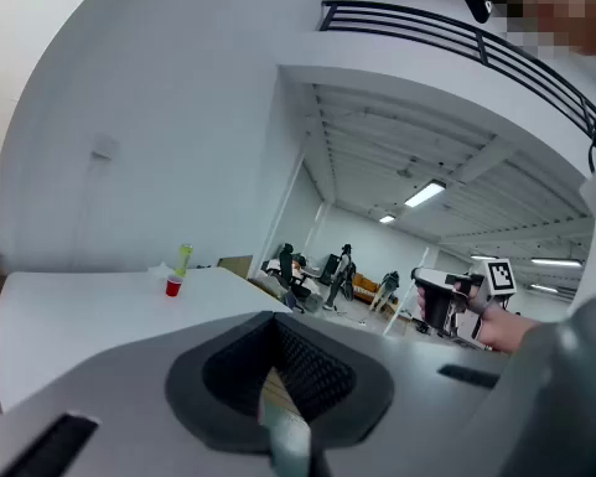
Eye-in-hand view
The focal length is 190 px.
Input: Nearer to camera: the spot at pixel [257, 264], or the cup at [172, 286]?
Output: cup at [172, 286]
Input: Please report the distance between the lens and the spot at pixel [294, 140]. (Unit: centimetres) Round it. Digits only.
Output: 194
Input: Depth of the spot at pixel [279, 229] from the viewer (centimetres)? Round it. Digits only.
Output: 305
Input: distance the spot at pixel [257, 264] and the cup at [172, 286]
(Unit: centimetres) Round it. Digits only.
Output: 167
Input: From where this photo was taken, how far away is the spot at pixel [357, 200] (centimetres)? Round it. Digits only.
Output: 512
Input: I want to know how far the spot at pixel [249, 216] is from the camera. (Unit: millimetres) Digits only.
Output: 1689
